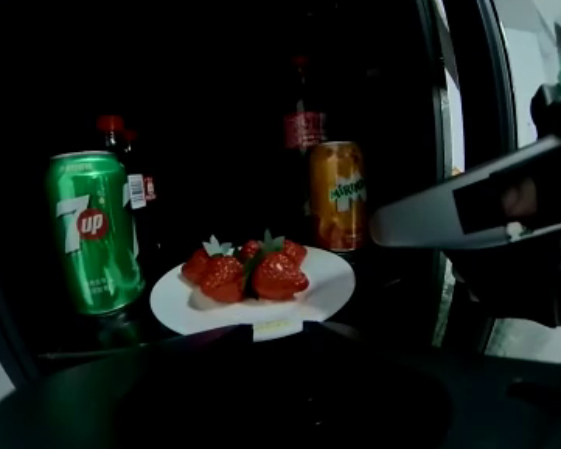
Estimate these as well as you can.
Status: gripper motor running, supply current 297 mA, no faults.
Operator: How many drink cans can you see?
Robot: There are two drink cans.
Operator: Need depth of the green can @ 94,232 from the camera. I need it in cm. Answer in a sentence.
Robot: The green can @ 94,232 sits about 13.5 centimeters away.
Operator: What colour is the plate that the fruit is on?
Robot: The plate is white.
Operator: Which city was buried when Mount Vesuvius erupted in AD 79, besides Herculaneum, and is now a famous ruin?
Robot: That city was Pompeii.
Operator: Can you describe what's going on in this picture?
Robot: A plate of strawberries sits in a dark space, with soft drink cans on either side of it. Bottles with red caps stand in the shadows behind, and a grey gripper finger reaches in from the right.
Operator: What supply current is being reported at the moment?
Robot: The reported supply current is 297 mA.
